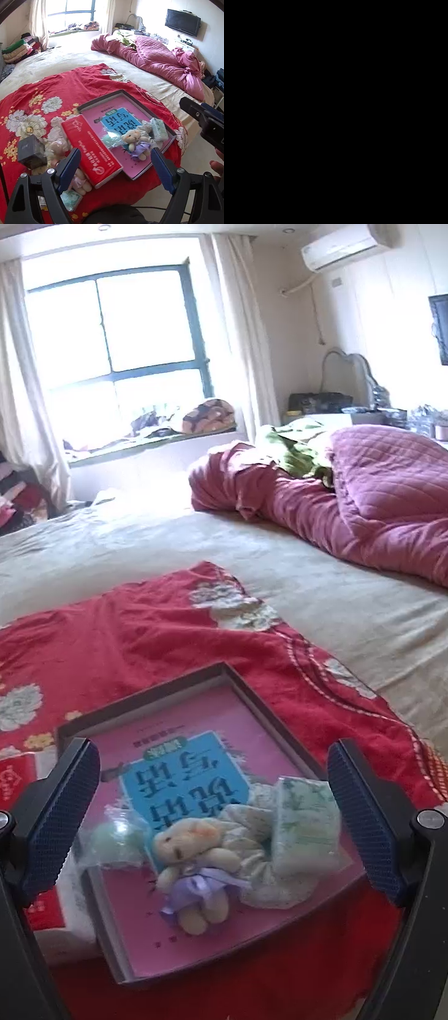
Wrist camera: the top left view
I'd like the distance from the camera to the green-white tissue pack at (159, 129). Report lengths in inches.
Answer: ~12.0 in.
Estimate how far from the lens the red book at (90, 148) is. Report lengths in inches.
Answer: ~8.6 in.
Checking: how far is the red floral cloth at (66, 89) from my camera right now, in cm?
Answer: ~50.3 cm.
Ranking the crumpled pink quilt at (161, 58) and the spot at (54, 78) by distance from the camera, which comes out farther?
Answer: The crumpled pink quilt at (161, 58).
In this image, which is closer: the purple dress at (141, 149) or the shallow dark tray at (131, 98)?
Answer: The purple dress.
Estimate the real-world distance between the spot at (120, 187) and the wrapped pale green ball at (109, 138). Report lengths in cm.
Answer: ~14.1 cm.
